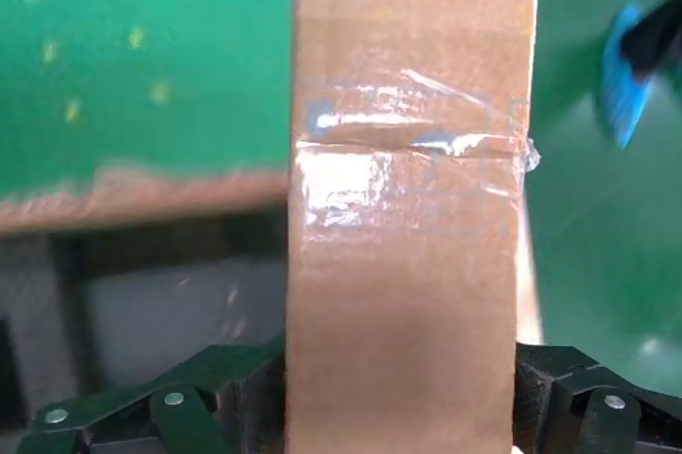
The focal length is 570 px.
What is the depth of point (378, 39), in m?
0.117
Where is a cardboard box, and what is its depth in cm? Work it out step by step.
Pixel: (413, 53)
Edges: (291, 273), (515, 279)
Apparent span = sqrt((515 - 291)^2 + (279 - 273)^2) = 224 px
Physical span: about 4.9 cm
Depth = focal length * physical span / apparent span = 570 * 4.9 / 224 = 12.5 cm
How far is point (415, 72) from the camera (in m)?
0.118
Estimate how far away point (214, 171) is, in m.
0.535
